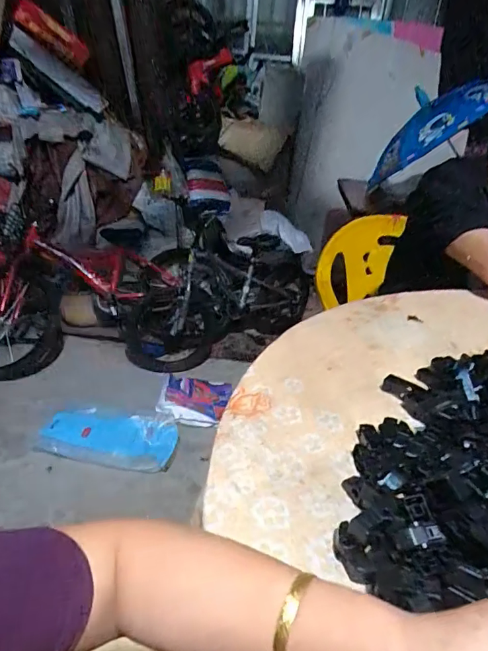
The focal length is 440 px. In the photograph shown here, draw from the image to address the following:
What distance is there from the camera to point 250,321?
7.034ft

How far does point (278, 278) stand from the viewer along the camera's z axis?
2.278m

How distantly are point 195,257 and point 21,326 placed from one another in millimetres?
741

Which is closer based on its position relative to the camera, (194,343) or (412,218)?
(412,218)

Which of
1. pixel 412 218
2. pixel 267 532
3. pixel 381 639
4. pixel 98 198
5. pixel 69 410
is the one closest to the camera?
pixel 381 639

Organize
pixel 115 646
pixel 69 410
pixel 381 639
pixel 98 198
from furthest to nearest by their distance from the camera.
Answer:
pixel 98 198 → pixel 69 410 → pixel 115 646 → pixel 381 639

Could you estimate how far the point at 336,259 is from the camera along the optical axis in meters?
1.591

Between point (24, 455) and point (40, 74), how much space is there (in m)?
1.156

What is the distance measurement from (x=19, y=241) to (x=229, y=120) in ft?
5.175

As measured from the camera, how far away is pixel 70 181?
5.877 feet

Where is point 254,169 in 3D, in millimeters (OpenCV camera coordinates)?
(65, -928, 2632)

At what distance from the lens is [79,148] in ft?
5.329

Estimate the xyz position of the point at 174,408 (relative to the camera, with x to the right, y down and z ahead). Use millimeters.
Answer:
(-246, 292, 1563)

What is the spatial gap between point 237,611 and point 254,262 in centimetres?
187.8

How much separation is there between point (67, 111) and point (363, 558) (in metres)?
1.568

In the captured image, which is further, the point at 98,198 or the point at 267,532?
the point at 98,198

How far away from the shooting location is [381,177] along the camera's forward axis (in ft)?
8.013

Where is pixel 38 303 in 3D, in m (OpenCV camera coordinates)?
(-0.799, -0.084, 1.724)

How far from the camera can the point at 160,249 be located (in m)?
1.957

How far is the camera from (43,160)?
148.3cm

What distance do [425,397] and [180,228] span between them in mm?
1492

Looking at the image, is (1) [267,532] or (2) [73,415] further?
(2) [73,415]

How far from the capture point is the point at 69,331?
1.829 m
